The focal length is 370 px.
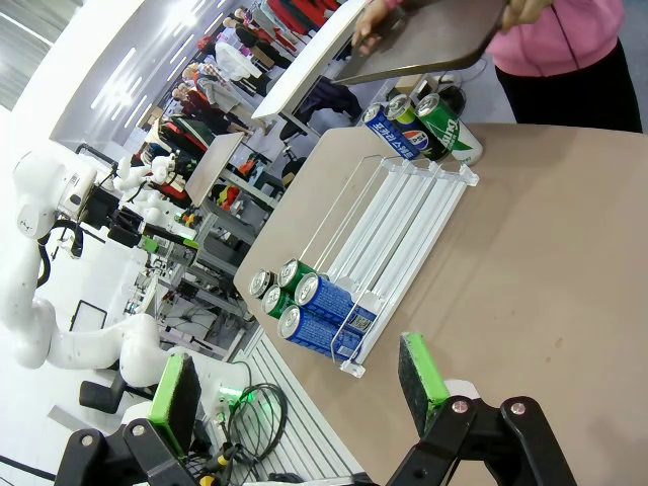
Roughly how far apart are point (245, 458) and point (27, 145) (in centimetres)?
442.5

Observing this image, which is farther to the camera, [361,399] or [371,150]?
[371,150]

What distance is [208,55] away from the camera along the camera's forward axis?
440.9 centimetres

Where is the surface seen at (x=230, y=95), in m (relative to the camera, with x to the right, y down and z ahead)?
(-1.309, -2.158, 4.678)

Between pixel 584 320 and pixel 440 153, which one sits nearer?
pixel 584 320

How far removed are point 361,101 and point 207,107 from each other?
257.9 centimetres

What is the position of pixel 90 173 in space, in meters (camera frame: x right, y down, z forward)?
(-0.441, -0.147, 0.585)

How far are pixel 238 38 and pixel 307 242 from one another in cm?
469.5

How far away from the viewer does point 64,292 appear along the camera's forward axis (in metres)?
2.612

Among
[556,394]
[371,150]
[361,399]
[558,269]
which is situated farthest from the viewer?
[371,150]

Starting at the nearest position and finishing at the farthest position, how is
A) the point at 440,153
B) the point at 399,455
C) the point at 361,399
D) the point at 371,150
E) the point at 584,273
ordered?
the point at 584,273
the point at 399,455
the point at 361,399
the point at 440,153
the point at 371,150

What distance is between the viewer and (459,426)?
0.089 metres

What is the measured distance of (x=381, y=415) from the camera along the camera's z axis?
49.3cm

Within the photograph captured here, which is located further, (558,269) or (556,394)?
(558,269)

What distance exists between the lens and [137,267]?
2724 mm

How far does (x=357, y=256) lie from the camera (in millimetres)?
704

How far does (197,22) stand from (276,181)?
9.612ft

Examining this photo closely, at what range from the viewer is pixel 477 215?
535 mm

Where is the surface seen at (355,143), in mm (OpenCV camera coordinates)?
(84, -293, 966)

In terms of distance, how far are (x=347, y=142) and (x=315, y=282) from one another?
59.7 cm

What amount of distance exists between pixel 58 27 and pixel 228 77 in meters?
2.489

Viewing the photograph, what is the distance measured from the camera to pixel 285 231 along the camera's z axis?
3.383 ft

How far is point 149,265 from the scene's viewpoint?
2.925m
